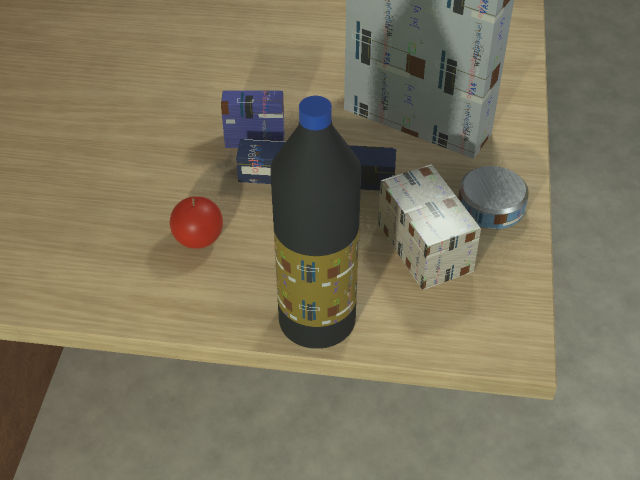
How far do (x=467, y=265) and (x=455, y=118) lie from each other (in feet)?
0.725

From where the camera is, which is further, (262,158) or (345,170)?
(262,158)

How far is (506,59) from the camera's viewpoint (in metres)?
1.443

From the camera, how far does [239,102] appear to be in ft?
4.138

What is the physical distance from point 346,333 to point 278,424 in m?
0.887

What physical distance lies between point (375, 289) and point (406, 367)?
0.376 ft

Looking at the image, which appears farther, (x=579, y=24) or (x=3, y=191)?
(x=579, y=24)

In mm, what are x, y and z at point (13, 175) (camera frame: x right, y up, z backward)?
(-400, 84, -1280)

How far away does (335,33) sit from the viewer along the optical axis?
4.883 feet

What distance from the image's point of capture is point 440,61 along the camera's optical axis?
1.219 m

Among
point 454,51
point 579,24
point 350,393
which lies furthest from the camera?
point 579,24

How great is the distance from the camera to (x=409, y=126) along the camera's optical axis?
132.1 cm

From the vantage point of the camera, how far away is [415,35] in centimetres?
121.3

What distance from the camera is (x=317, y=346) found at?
1.088 meters

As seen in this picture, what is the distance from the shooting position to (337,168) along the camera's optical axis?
915 mm

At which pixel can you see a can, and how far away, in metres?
(494, 196), 1.202 metres

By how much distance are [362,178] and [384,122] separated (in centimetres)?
13.1

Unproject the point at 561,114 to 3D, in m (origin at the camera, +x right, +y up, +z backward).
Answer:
(0.632, 0.328, -2.566)
